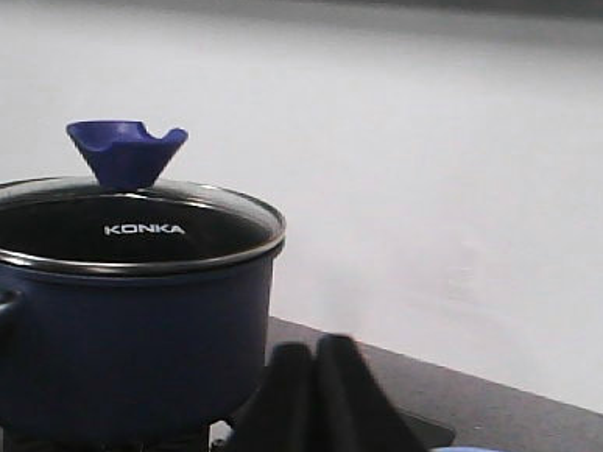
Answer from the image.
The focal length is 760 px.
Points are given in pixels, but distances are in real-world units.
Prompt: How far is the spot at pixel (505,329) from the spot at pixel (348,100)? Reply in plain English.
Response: Looks like 0.220 meters.

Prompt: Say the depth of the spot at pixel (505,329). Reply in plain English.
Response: The camera is 0.593 meters from the spot at pixel (505,329).

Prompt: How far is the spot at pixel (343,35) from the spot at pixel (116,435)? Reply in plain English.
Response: Best guess: 0.378 meters.

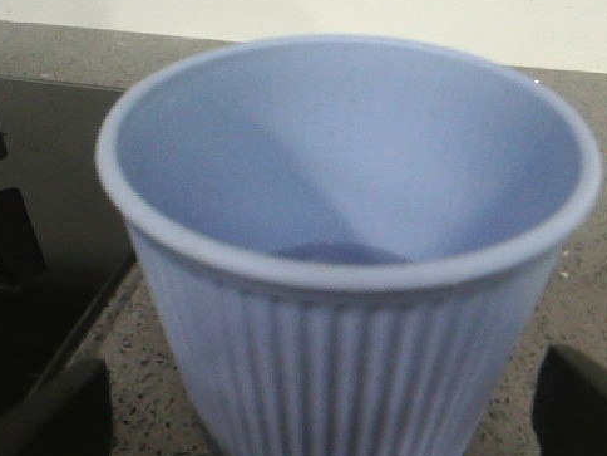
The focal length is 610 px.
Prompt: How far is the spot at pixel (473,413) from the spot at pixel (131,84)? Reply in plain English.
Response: Looks like 0.319 meters.

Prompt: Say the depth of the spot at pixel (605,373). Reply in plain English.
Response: The camera is 0.098 meters from the spot at pixel (605,373).

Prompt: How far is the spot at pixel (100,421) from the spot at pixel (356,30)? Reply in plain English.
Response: Best guess: 0.357 meters.

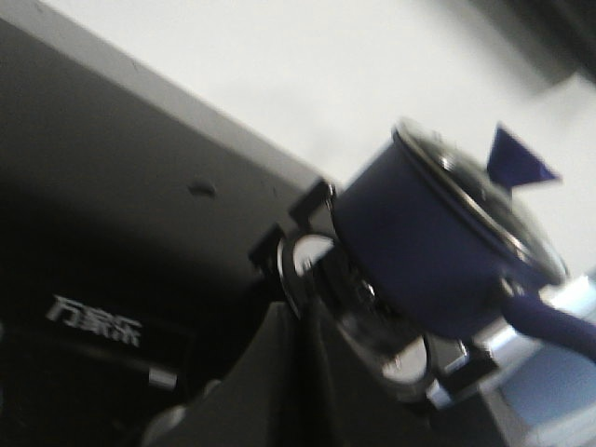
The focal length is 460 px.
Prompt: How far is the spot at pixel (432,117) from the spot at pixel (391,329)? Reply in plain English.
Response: Looks like 0.351 meters.

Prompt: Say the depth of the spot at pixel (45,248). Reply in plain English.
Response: The camera is 0.259 meters from the spot at pixel (45,248).

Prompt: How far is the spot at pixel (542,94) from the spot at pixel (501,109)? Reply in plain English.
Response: Best guess: 0.055 meters.

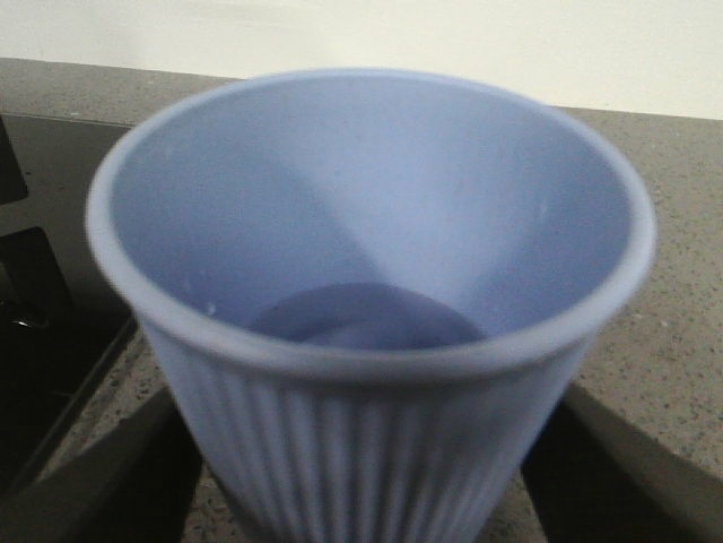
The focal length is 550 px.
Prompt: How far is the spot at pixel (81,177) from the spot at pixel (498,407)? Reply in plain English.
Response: Looks like 0.282 meters.

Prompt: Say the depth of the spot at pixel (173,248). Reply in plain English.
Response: The camera is 0.100 meters from the spot at pixel (173,248).

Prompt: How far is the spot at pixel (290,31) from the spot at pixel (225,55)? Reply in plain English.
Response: Best guess: 0.054 meters.

